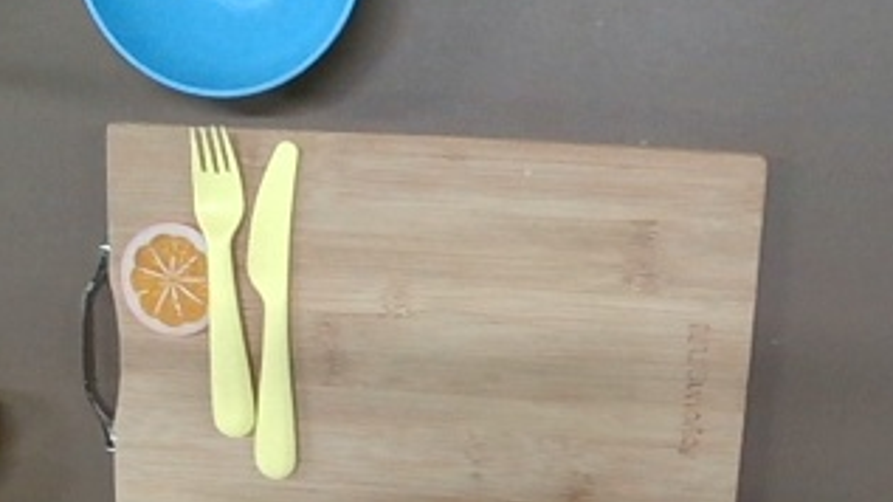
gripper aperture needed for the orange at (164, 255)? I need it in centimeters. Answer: 5 cm, roughly.
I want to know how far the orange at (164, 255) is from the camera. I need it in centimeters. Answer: I'd estimate 56 cm.
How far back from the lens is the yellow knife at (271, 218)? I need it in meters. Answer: It's 0.55 m away.
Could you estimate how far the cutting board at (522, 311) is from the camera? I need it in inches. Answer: Close to 22 in.
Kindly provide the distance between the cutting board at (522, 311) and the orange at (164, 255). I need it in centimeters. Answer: They're about 18 cm apart.
